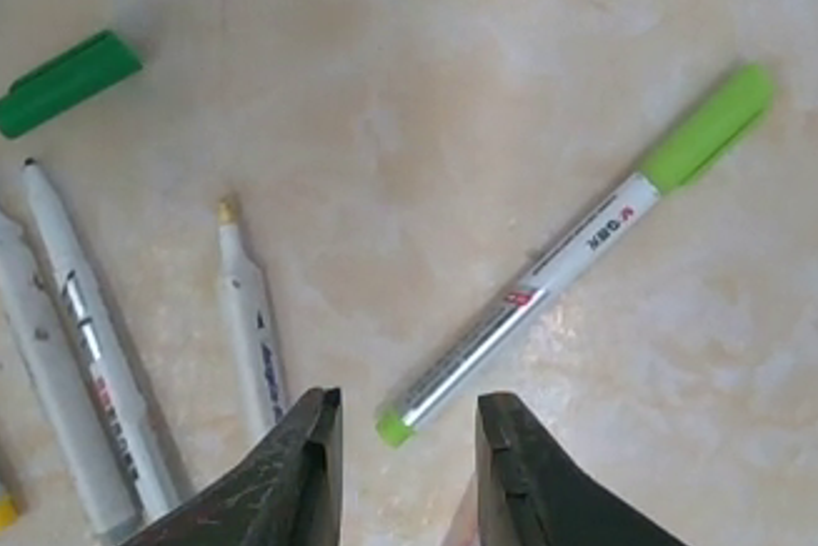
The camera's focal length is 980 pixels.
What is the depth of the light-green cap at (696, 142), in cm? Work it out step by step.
Physical size ≈ 4.2 cm
Edge pixels: (653, 183), (769, 76)
Apparent size = √((769 − 653)² + (183 − 76)²) = 158 px
Distance from the camera = focal length × physical size / apparent size = 980 × 4.2 / 158 = 26.1 cm
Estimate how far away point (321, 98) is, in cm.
27.0
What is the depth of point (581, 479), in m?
0.105
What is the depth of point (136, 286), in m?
0.272
